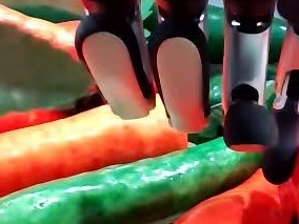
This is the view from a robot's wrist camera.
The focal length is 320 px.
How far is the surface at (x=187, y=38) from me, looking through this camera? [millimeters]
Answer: Maybe 87 mm.
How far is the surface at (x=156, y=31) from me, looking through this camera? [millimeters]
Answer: Around 91 mm.
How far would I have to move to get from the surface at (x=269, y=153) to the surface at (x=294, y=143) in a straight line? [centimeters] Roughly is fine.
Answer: Around 1 cm, point to point.
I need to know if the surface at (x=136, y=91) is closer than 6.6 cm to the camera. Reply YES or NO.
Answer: NO
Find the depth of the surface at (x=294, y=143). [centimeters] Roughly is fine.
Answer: The camera is 10 cm from the surface at (x=294, y=143).
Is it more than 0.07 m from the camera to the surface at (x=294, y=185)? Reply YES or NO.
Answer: YES
